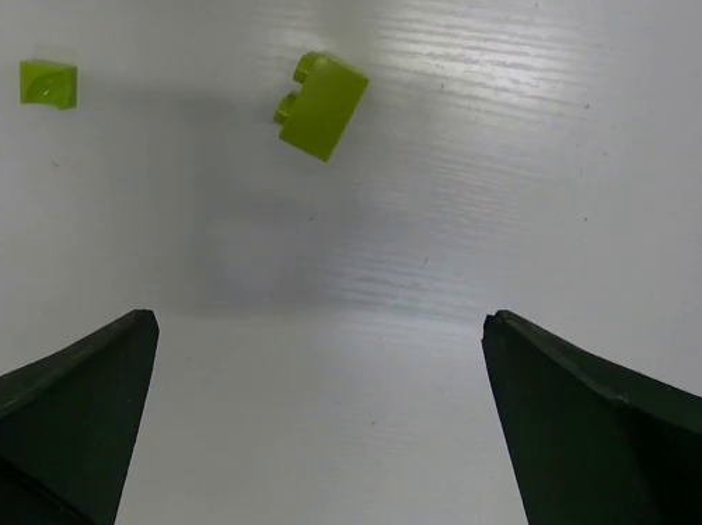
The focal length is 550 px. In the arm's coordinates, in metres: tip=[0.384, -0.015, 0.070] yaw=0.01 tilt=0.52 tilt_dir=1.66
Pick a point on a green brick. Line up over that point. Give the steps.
Green brick: pixel (48, 83)
Going straight down, the gripper lands at: (329, 223)
Offset right in the picture: about -0.105 m
Offset up in the picture: about 0.058 m
Picture right, in the arm's axes = (cos(yaw), sin(yaw)) = (cos(0.01), sin(0.01)) = (1.000, 0.010)
Picture up, in the arm's axes = (-sin(yaw), cos(yaw)) = (-0.010, 1.000)
Move = offset right * picture right + offset up * picture up = -0.105 * (1.000, 0.010) + 0.058 * (-0.010, 1.000) = (-0.106, 0.057) m
New position = tip + move = (0.384, -0.015) + (-0.106, 0.057) = (0.278, 0.042) m
Distance to move = sqrt((-0.106)^2 + 0.057^2) = 0.120 m
Lined up before the move (within 0.02 m)? 0.120 >= 0.02, so no
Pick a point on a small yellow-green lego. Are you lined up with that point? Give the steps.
Small yellow-green lego: pixel (313, 115)
Going straight down, the gripper lands at: (329, 223)
Offset right in the picture: about -0.005 m
Offset up in the picture: about 0.048 m
Picture right, in the arm's axes = (cos(yaw), sin(yaw)) = (cos(0.01), sin(0.01)) = (1.000, 0.010)
Picture up, in the arm's axes = (-sin(yaw), cos(yaw)) = (-0.010, 1.000)
Move = offset right * picture right + offset up * picture up = -0.005 * (1.000, 0.010) + 0.048 * (-0.010, 1.000) = (-0.005, 0.048) m
New position = tip + move = (0.384, -0.015) + (-0.005, 0.048) = (0.379, 0.033) m
Distance to move = sqrt((-0.005)^2 + 0.048^2) = 0.048 m
Lined up (within 0.02 m)? 0.048 >= 0.02, so no
